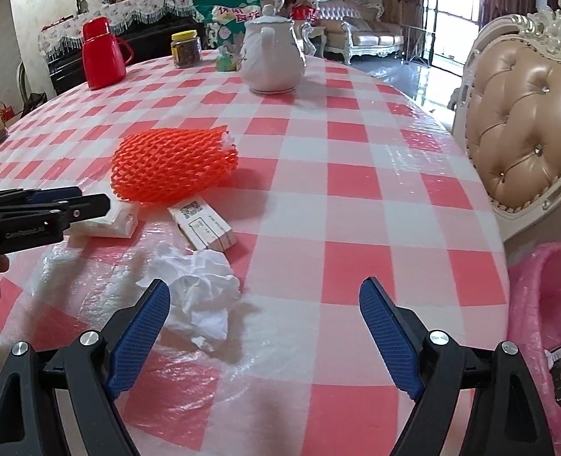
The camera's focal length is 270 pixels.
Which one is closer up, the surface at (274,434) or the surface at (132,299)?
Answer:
The surface at (274,434).
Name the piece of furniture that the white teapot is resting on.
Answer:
the table
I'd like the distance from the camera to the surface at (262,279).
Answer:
20.0 cm.
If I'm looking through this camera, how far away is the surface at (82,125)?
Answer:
43.9 cm.
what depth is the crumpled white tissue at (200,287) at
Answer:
15.5 cm.
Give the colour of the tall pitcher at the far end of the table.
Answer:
red
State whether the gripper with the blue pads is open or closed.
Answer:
open
